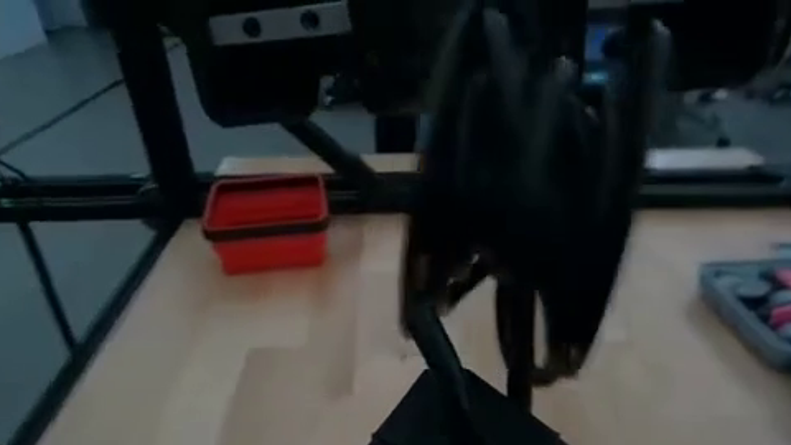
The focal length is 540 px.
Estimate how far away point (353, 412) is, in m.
0.37
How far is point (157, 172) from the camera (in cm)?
57.1
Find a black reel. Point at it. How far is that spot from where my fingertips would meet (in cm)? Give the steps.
Where the fingertips would meet: pixel (450, 390), depth ~ 10.9 cm
Black reel: pixel (534, 159), depth ~ 8.8 cm
Forward = object depth - fingertip depth = 8.8 - 10.9 = -2.1 cm
Right of the fingertips ~ 1.2 cm
Down from the fingertips ~ -4.2 cm
Straight-line distance = sqrt(forward**2 + right**2 + down**2) = sqrt((-2.1)**2 + 1.2**2 + (-4.2)**2) = 4.8 cm
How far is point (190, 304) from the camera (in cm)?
47.3
